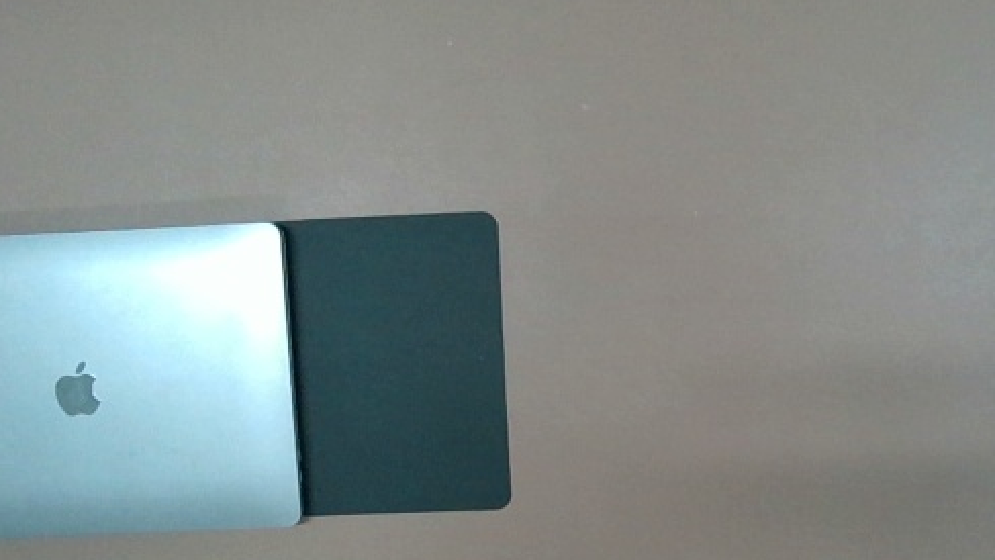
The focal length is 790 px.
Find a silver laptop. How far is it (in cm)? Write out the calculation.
Location: (111, 366)
Endpoints: (106, 231), (117, 532)
Apparent size = sqrt((117 - 106)^2 + (532 - 231)^2) = 301 px
True size ≈ 20.9 cm
Depth = focal length * true size / apparent size = 790 * 20.9 / 301 = 54.9 cm
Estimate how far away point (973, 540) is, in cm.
55.8
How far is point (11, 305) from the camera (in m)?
0.540
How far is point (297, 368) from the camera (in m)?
0.549
